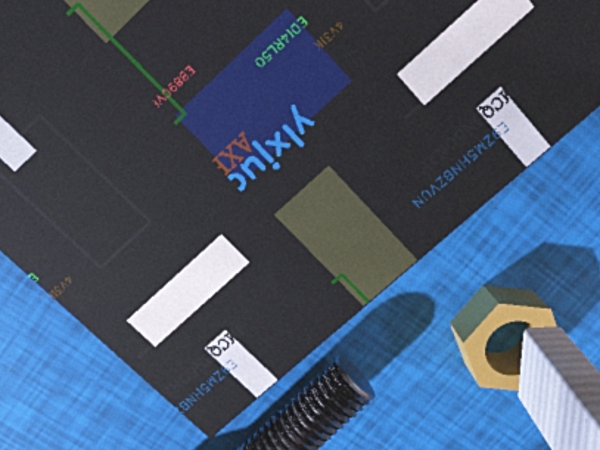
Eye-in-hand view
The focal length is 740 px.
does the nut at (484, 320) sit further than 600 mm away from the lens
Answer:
No
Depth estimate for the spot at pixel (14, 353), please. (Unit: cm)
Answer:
26.6 cm
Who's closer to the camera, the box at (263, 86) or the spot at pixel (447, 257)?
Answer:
The box at (263, 86)
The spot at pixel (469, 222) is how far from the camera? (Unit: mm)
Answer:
266 mm
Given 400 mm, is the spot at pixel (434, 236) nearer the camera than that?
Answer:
Yes
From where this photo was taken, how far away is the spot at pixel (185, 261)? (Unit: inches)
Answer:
9.0 in
